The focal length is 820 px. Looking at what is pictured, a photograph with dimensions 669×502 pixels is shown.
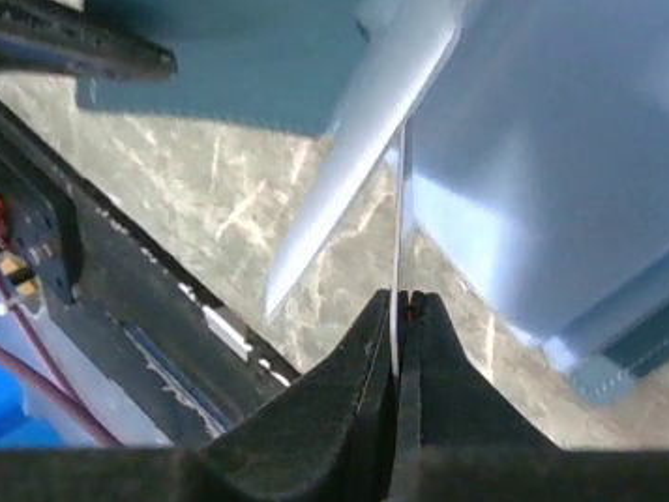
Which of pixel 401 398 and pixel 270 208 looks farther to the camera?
pixel 270 208

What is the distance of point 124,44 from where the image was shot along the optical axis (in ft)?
0.492

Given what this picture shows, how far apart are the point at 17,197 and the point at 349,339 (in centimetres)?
35.7

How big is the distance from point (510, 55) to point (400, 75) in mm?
36

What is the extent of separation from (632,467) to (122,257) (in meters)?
0.373

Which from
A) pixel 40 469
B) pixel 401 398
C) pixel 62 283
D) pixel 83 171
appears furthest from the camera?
pixel 62 283

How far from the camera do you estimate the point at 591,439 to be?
0.665 feet

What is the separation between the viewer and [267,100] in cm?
16.4

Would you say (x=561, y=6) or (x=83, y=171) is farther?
(x=83, y=171)

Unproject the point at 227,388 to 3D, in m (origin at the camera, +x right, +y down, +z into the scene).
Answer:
(-0.045, 0.059, 0.363)

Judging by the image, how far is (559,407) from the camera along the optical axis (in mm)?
207

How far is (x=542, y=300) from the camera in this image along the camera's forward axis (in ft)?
0.580

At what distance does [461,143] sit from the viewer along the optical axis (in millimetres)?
173

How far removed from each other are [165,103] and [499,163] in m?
0.070

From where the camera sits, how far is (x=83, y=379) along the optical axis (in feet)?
1.678

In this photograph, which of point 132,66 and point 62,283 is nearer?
point 132,66

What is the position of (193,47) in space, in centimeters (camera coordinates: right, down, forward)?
(-2.6, -3.9, 15.6)

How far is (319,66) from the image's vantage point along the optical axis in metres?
0.154

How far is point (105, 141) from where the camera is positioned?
352 mm

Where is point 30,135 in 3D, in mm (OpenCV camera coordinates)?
(-145, -56, 412)

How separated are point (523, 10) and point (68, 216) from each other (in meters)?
0.306

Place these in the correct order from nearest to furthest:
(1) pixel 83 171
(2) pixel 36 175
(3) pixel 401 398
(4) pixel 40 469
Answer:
1. (4) pixel 40 469
2. (3) pixel 401 398
3. (1) pixel 83 171
4. (2) pixel 36 175
